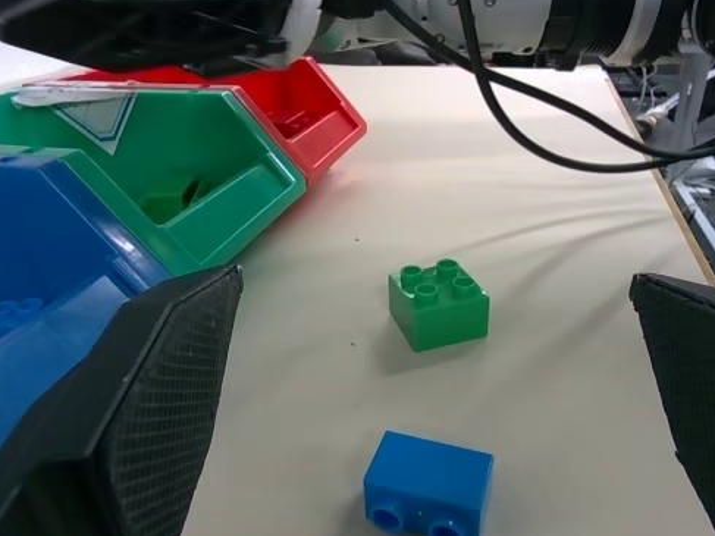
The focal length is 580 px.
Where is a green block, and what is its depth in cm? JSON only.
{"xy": [438, 306], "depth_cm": 22.6}
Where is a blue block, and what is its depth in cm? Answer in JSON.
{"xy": [425, 486], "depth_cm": 15.2}
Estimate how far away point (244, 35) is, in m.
0.207
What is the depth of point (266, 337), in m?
0.241
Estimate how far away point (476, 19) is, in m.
0.264
